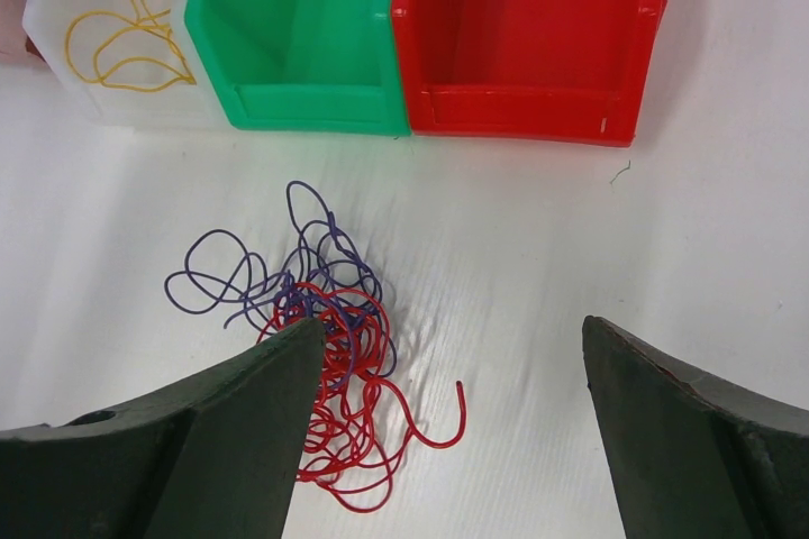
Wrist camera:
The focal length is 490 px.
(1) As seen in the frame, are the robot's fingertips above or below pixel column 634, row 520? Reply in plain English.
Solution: In the frame, the robot's fingertips are above pixel column 634, row 520.
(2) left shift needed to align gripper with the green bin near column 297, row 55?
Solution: yes
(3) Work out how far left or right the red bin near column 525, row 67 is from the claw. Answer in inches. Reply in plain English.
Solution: 1.7 in to the right, approximately.
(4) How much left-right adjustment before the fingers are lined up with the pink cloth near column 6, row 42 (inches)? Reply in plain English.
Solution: From here, 13.2 in to the left.
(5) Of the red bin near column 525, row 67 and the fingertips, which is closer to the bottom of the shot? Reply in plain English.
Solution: The fingertips are nearer the bottom of the shot than the red bin near column 525, row 67.
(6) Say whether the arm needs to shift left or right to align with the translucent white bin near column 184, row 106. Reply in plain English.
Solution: Left, judging by the image.
